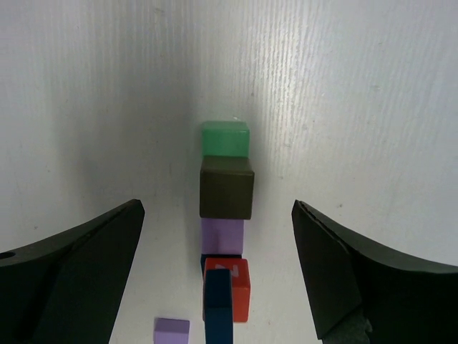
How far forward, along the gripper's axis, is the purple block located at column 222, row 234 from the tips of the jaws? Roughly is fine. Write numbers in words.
nine millimetres
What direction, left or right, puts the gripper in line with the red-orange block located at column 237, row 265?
right
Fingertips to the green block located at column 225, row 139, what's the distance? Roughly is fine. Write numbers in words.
forty-four millimetres
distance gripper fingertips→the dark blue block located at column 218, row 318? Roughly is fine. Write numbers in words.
fifty-six millimetres
